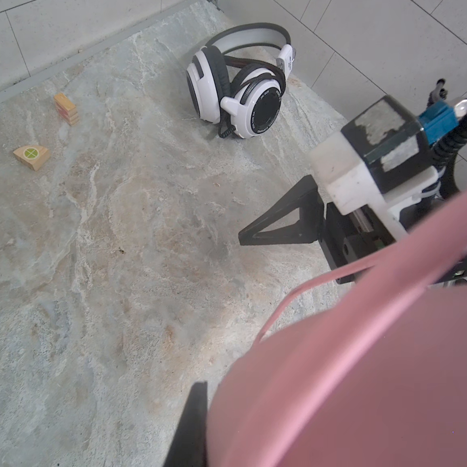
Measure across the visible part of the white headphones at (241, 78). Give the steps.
Real span ~ 14.8 cm
Opposite edges: (191, 63), (284, 91)
Span in pixels = sqrt((284 - 191)**2 + (91 - 63)**2) = 97 px
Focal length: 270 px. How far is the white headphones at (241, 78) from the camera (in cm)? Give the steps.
Distance = focal length * real span / span in pixels = 270 * 14.8 / 97 = 41.2 cm
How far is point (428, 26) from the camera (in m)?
0.470
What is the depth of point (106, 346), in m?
0.315
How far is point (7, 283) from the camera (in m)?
0.312
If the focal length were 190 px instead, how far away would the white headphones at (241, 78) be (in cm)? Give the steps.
Distance = focal length * real span / span in pixels = 190 * 14.8 / 97 = 29.0 cm
